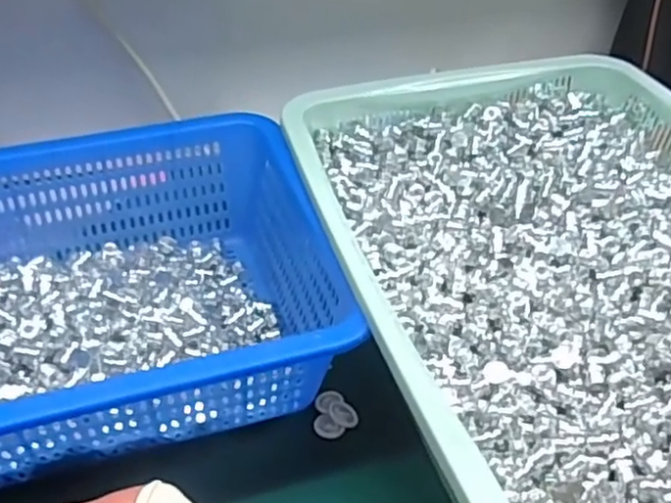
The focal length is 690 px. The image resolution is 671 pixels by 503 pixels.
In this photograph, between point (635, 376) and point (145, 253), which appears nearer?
point (635, 376)

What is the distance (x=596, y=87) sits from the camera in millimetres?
618

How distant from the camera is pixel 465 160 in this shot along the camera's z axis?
0.565 meters

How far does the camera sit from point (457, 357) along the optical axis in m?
0.405

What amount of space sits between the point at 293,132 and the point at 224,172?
86mm

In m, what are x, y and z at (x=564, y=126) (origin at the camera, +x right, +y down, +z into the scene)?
(0.194, -0.105, 0.592)

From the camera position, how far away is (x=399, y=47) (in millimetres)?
771

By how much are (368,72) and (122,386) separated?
1.730 ft

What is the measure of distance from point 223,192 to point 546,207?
259 millimetres

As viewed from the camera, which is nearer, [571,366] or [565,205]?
[571,366]

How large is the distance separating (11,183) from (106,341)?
6.36 inches

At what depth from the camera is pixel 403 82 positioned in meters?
0.629

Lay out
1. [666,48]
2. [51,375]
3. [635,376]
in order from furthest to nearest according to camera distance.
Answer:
[666,48] → [51,375] → [635,376]

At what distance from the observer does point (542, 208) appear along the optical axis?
509mm

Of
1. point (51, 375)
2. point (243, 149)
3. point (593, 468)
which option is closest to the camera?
point (593, 468)

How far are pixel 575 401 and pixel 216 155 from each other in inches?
13.37

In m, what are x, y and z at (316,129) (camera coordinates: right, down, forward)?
(-0.016, -0.098, 0.563)

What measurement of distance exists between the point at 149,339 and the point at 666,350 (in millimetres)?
327

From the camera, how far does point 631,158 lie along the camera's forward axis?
1.864 ft

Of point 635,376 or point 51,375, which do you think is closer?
point 635,376

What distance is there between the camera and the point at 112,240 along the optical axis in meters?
0.566

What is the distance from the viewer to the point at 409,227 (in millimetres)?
480

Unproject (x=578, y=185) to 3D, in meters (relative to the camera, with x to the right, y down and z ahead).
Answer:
(0.182, -0.049, 0.522)
